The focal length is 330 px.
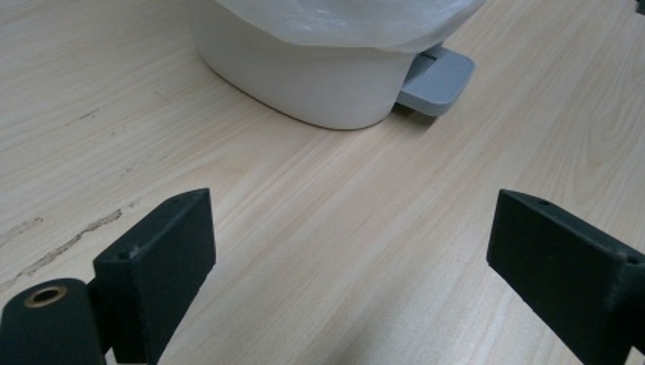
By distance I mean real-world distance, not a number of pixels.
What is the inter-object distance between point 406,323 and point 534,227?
98mm

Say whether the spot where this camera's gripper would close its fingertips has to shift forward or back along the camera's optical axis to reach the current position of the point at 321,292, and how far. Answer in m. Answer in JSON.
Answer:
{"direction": "forward", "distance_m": 0.050}

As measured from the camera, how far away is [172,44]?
26.8cm

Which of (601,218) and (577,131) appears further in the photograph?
(577,131)

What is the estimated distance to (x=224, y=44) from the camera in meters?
0.215

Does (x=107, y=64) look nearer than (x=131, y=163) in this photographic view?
No

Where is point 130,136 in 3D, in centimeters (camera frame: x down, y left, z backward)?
(-3.0, 12.2, -20.8)

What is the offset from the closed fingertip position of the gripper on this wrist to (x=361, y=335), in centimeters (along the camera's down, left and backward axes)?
(6.4, -0.8, -4.0)

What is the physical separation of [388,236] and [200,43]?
0.188 m

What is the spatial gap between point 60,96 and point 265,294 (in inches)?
7.80

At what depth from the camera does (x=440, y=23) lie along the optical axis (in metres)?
0.166

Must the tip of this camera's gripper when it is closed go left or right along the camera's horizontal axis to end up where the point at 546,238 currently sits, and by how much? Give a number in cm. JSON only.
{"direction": "right", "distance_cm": 4.3}

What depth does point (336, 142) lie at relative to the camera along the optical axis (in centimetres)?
22.4

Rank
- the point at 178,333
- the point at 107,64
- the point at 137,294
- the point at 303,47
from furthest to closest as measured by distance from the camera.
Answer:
the point at 107,64, the point at 303,47, the point at 178,333, the point at 137,294

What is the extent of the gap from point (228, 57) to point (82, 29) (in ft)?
0.489

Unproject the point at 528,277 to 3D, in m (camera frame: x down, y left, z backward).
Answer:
(0.024, -0.052, -0.083)

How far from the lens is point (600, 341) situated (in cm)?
6.5

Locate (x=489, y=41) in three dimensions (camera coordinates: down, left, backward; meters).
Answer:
(-0.139, -0.164, -0.324)

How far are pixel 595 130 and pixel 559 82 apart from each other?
59 millimetres

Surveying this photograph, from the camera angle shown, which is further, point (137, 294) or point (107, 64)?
point (107, 64)

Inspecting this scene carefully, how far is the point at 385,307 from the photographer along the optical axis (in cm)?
16.2

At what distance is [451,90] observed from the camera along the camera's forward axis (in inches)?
8.71

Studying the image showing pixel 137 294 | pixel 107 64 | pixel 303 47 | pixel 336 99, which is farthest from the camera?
pixel 107 64

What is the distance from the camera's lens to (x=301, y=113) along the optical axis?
8.68 inches

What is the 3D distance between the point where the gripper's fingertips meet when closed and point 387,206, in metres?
0.089

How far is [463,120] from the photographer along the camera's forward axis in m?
0.250

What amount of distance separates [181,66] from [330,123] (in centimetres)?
12.8
